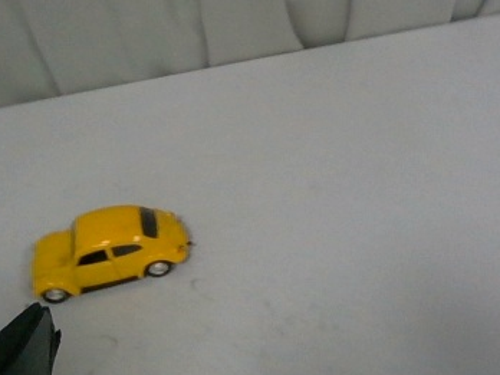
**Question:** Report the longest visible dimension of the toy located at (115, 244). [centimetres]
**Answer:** around 10.3 centimetres

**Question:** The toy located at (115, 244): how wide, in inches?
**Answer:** around 1.9 inches

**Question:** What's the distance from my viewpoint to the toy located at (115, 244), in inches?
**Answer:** around 13.9 inches

